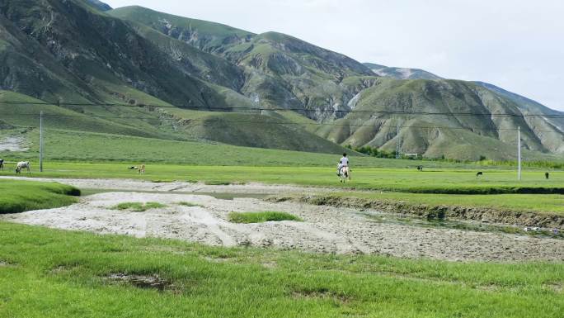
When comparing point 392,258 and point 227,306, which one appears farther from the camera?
point 392,258

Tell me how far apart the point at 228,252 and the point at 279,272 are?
3695mm

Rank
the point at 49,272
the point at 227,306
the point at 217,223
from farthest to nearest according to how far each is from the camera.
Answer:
the point at 217,223 > the point at 49,272 > the point at 227,306

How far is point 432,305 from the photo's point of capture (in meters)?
11.8

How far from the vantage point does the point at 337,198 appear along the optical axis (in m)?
45.9

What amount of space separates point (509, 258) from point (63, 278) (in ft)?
53.7

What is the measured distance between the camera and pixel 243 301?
12016 mm

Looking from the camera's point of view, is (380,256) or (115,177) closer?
(380,256)

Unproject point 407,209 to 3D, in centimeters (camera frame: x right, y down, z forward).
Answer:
(995, 398, 3925)

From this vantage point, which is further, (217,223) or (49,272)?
(217,223)

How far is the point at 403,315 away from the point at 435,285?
2.83m

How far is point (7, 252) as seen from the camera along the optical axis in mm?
15891

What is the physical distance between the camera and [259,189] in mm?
58188

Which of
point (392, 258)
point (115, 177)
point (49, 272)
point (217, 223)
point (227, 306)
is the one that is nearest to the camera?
point (227, 306)

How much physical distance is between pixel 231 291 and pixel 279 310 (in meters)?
1.76

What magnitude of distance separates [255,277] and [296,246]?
23.6ft

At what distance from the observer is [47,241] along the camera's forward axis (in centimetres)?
1764

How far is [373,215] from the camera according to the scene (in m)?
36.1

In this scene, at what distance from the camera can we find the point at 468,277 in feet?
47.9

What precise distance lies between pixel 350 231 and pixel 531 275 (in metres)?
11.4

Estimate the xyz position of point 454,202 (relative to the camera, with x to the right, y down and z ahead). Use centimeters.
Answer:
(1365, 345, 3919)

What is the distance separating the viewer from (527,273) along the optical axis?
1498 cm

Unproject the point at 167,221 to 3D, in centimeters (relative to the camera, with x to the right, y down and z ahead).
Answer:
(-623, 342, 2706)
